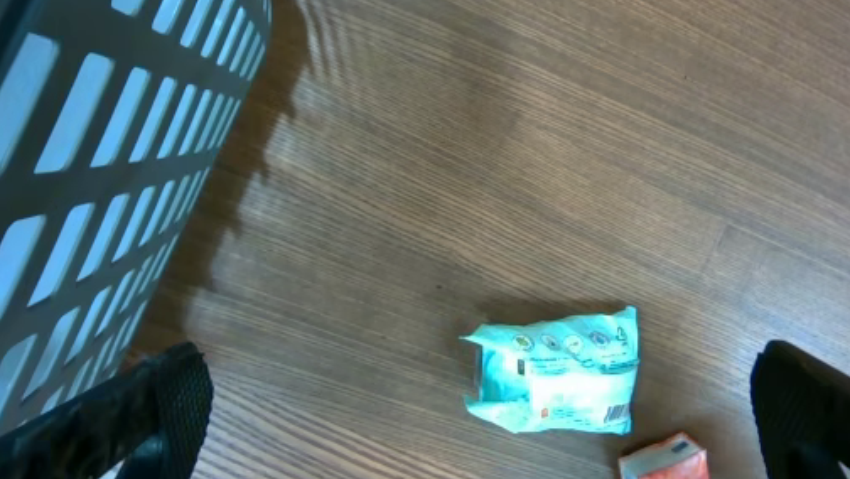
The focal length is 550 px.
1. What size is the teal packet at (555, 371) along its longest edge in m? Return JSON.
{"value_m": 0.098}
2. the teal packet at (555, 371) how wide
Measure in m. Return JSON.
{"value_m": 0.061}
